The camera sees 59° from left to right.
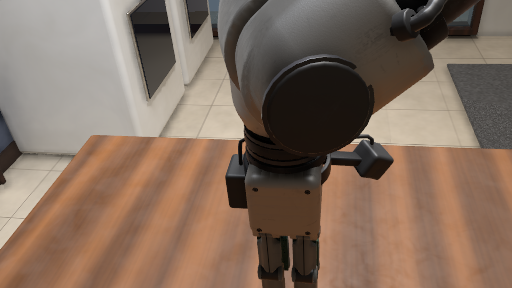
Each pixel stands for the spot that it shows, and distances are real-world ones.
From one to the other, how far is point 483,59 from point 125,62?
7.334 ft

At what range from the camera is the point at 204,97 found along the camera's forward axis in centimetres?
273.0

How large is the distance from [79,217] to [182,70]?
6.926ft

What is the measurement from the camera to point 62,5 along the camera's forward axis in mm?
1824

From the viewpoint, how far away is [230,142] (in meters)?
0.913

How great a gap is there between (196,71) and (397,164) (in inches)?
91.70

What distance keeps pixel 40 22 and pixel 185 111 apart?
3.061 ft

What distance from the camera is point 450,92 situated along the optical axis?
2581 millimetres

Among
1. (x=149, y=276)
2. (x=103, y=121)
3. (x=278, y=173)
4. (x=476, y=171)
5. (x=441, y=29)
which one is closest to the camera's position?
(x=441, y=29)

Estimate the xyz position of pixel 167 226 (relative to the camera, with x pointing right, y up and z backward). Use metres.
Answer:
(-0.143, -0.134, -0.730)

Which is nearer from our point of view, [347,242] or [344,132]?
[344,132]

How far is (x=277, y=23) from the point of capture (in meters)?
0.207

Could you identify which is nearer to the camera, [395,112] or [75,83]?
[75,83]

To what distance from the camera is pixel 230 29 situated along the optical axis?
9.97 inches

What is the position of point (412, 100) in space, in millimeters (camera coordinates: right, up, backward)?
(881, 245, -2537)

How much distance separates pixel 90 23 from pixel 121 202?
129.9 centimetres

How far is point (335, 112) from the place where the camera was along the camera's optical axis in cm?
20.7

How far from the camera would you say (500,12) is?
3074 mm

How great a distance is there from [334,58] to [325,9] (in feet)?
0.072

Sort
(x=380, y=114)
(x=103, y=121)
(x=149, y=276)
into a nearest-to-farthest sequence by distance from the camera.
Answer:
(x=149, y=276) → (x=103, y=121) → (x=380, y=114)

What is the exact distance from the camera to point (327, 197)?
76.0 centimetres

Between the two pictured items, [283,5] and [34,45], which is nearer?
[283,5]

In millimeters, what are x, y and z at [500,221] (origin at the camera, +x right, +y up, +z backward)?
(374, -119, -690)
